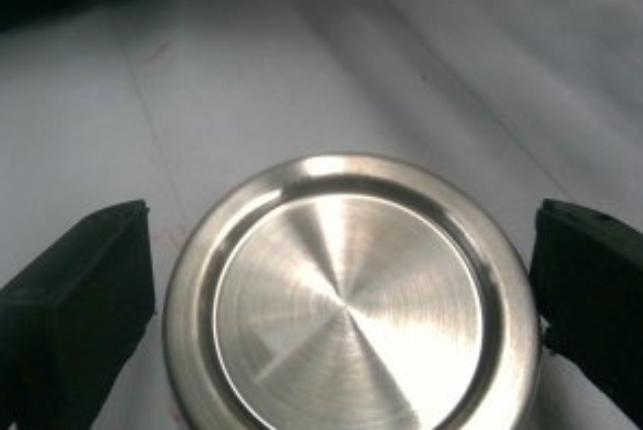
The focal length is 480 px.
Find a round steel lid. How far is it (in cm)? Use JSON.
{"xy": [352, 324], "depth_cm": 9.0}
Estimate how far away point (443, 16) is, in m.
0.16
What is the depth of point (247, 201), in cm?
10.5
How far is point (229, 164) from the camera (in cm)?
13.5
